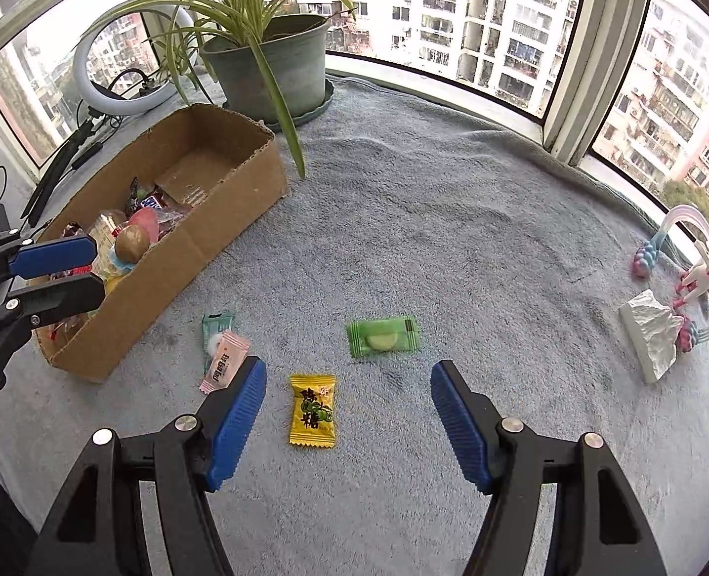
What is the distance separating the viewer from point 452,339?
0.201m

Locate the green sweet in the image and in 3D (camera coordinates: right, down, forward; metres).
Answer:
[383,337], at (0.019, 0.033, 0.200)

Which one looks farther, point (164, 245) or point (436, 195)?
point (436, 195)

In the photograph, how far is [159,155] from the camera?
0.885 ft

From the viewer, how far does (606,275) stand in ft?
0.719

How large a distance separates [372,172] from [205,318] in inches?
7.77

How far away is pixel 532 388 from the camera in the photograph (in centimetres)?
18.2

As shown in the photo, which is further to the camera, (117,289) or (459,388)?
(117,289)

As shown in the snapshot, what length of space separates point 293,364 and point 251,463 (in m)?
0.074

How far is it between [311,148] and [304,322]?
19.0 cm

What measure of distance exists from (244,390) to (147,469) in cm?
4.2

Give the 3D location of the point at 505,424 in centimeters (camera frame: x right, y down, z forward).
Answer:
(4.1, 3.7, 6.9)

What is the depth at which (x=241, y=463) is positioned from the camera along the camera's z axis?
0.543 feet

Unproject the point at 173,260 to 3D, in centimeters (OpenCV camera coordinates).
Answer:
(-13.0, -2.0, 19.1)

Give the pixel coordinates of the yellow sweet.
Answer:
[312, 411]

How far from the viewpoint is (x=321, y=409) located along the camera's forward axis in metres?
0.175

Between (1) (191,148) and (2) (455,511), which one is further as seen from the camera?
(1) (191,148)

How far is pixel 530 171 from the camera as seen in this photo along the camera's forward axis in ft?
0.915

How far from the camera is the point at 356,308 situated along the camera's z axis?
0.702 ft
